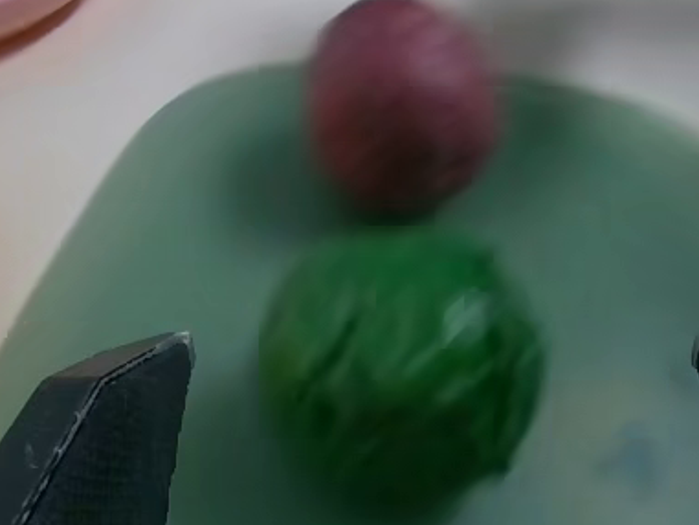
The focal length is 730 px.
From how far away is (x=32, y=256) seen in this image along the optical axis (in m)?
0.212

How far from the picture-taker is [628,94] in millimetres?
275

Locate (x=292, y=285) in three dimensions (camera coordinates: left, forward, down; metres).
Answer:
(0.011, 0.142, 0.005)

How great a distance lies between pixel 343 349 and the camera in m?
0.125

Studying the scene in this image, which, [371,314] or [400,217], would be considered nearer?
[371,314]

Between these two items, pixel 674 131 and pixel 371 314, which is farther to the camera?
pixel 674 131

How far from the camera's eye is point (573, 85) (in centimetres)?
27.8

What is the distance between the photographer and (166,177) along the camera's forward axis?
0.765 feet

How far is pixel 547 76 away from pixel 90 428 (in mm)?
250

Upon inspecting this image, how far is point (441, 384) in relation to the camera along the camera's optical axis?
0.124 m

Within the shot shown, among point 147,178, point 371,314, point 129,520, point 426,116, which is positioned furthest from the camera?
point 147,178

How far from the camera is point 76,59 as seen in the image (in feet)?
0.938

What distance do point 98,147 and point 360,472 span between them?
165 millimetres

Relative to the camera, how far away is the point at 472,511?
0.154m

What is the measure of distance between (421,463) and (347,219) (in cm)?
10.4

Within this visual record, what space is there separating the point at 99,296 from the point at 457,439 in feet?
0.379

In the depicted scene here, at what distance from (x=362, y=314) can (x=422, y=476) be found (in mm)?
31

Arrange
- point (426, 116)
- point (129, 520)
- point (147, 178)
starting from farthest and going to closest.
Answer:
point (147, 178) → point (426, 116) → point (129, 520)

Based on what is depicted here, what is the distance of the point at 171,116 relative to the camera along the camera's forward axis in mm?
257

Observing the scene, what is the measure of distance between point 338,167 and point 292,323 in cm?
7.4

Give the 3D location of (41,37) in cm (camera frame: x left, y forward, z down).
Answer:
(12.4, 29.7, -9.0)

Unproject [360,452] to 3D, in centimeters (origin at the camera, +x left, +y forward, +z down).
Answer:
(-0.2, 12.5, 3.3)
